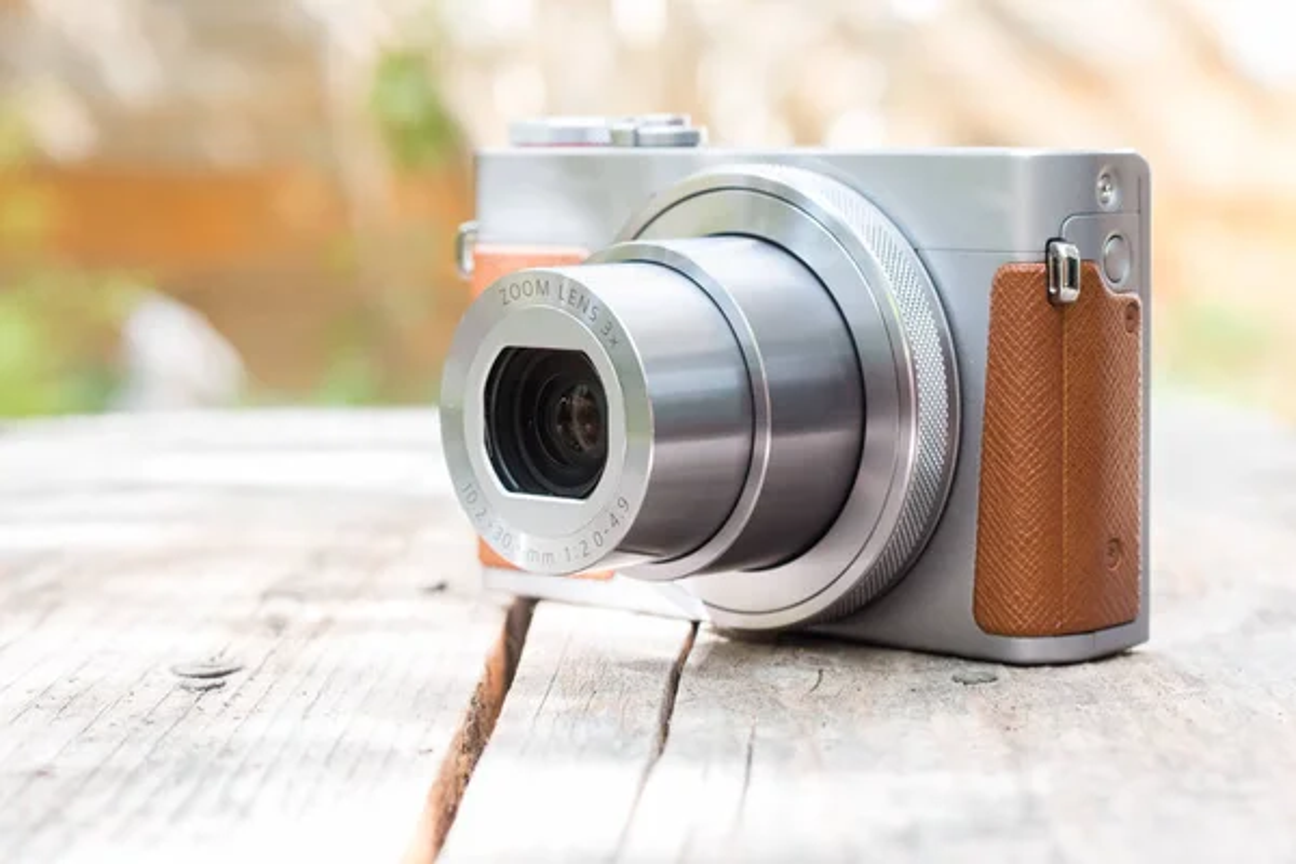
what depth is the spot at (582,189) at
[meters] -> 0.386m
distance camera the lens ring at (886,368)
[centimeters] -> 34.9cm
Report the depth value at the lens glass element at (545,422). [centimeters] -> 35.1cm
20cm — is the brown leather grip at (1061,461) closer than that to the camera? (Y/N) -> N
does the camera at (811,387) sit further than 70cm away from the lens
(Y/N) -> N
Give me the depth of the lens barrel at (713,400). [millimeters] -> 333mm
